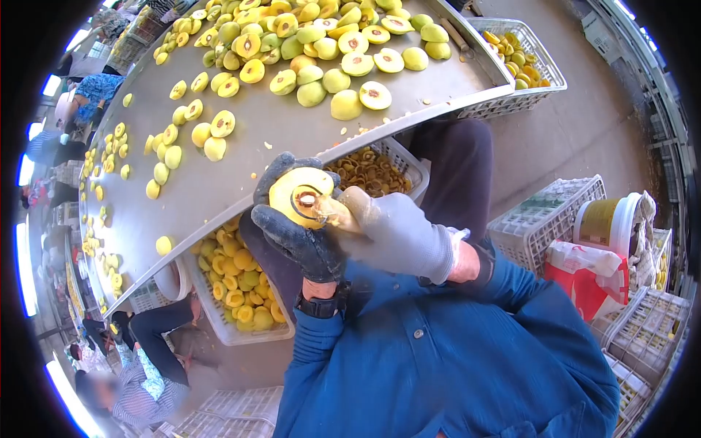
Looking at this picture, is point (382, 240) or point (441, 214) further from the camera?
point (441, 214)

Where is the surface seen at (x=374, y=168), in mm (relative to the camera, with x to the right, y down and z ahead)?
(42, -187, 717)

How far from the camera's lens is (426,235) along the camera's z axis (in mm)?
215

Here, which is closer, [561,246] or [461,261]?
[461,261]

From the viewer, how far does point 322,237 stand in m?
0.21

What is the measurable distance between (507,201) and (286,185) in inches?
36.48

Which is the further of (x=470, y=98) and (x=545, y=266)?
(x=545, y=266)

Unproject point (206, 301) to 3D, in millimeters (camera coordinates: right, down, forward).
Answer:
(-575, 282, 657)

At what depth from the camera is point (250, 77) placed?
1.310 feet

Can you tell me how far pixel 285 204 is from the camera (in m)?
0.20

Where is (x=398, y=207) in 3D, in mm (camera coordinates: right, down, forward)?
(34, -18, 204)

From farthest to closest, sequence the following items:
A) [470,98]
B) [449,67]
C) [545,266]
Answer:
1. [545,266]
2. [449,67]
3. [470,98]

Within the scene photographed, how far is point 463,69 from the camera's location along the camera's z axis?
38.7 cm

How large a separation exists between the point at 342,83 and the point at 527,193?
0.88 meters

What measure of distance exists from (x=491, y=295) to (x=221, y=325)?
2.849ft

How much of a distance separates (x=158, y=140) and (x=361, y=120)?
25.51 inches

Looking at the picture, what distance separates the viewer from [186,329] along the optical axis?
928mm

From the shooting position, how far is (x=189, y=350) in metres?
0.90

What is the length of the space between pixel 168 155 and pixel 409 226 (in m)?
0.66

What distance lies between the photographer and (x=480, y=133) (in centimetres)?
32.7

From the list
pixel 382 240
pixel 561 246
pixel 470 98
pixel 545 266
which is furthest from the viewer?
pixel 545 266

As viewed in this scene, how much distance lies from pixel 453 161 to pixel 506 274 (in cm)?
21.4

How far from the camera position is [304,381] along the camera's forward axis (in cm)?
24.6
